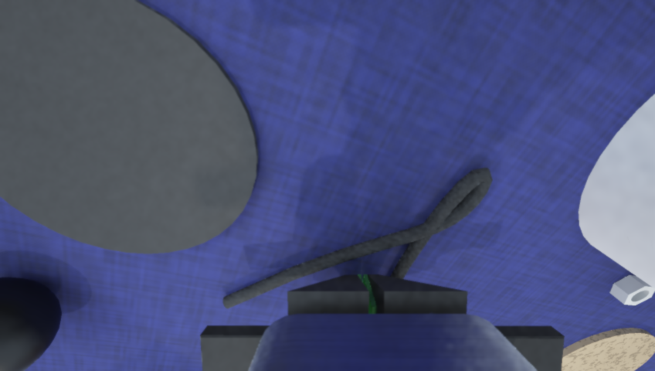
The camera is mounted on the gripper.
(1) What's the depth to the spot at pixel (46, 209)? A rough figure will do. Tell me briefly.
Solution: I'd estimate 9cm.
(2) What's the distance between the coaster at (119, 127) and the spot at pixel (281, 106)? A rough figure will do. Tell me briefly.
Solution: They're about 5cm apart.
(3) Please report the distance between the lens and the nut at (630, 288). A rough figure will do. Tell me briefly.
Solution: I'd estimate 15cm.
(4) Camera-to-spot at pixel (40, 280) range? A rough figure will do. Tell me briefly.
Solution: I'd estimate 11cm.
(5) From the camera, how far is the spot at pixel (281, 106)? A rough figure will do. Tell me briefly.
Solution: Looks like 9cm.
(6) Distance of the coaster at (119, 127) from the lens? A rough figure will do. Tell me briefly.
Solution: It's roughly 8cm from the lens.
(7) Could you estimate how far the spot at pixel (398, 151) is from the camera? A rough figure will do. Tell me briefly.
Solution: Estimated at 10cm.
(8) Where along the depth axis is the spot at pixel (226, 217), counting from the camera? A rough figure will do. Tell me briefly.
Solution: That's 10cm.
